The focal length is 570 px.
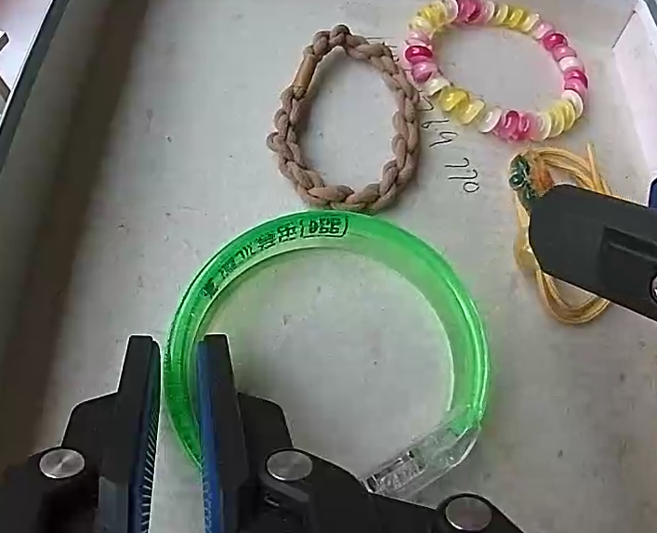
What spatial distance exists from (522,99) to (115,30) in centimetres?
14.0

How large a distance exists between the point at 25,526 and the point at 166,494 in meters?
0.063

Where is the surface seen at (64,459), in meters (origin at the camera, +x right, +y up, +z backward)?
(-0.038, -0.030, -0.076)

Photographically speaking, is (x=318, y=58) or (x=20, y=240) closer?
(x=20, y=240)

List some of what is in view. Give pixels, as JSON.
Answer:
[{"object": "green bangle", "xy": [361, 244]}]

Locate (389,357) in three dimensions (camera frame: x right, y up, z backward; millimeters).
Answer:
(16, -23, -144)

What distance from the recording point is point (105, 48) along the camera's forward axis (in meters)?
0.161

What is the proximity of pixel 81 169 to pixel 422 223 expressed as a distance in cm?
9.7

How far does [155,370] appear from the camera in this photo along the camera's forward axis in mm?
110

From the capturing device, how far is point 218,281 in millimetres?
134

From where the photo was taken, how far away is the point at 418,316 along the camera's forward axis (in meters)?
0.149

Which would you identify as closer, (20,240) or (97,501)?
(97,501)

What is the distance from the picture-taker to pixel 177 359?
12.6cm

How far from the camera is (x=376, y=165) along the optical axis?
0.163 meters

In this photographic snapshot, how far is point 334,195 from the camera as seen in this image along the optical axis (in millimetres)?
151

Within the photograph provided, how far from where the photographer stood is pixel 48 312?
13.2 centimetres

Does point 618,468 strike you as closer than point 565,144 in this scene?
Yes

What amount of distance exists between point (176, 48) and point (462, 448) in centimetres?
14.4
